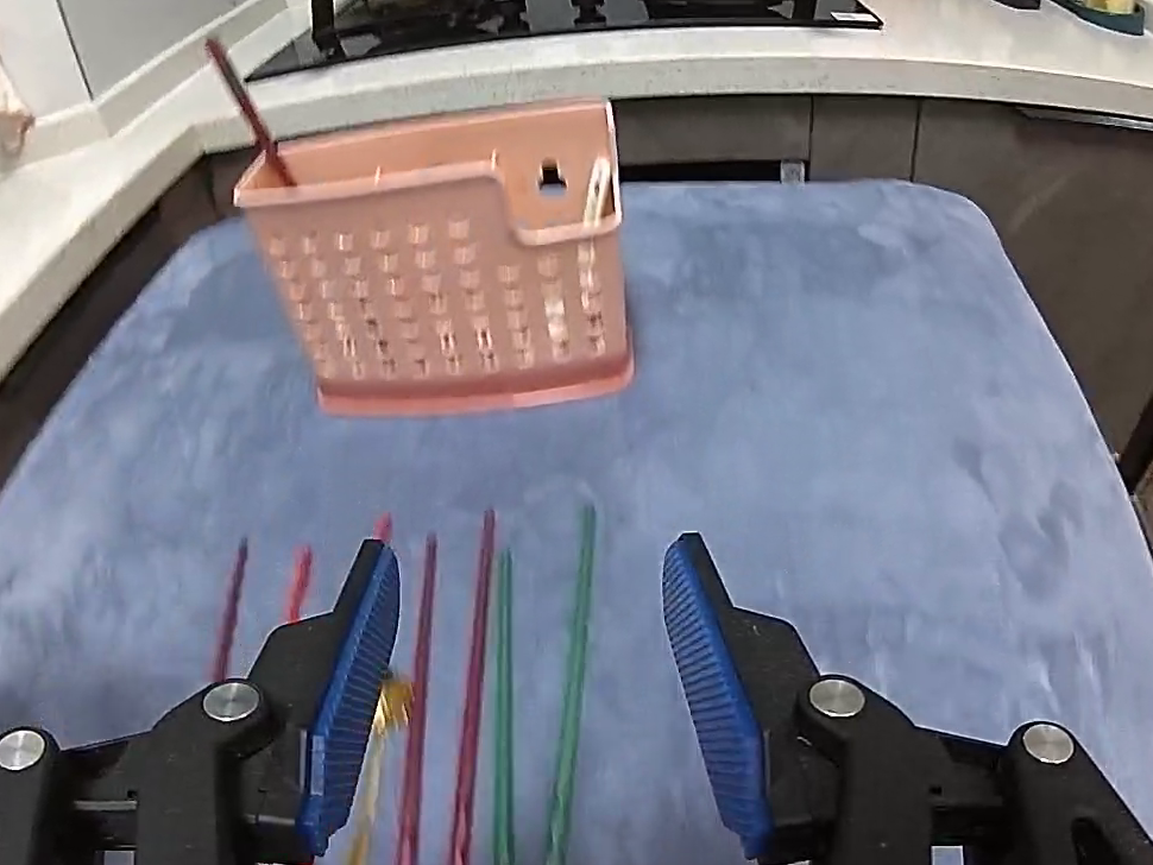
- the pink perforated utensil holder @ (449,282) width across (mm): 179
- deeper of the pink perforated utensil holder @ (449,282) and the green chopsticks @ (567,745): pink perforated utensil holder
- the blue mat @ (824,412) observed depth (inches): 14.6
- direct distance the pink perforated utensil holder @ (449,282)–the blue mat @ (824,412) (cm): 20.7
